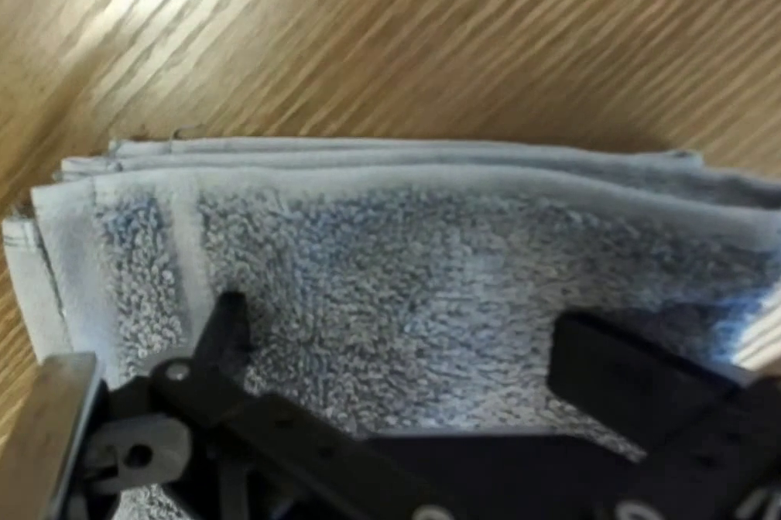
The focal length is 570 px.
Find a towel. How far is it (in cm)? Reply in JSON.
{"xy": [410, 250], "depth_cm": 13.6}
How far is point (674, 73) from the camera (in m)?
0.117
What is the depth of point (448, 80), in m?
0.124
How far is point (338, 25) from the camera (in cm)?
12.3
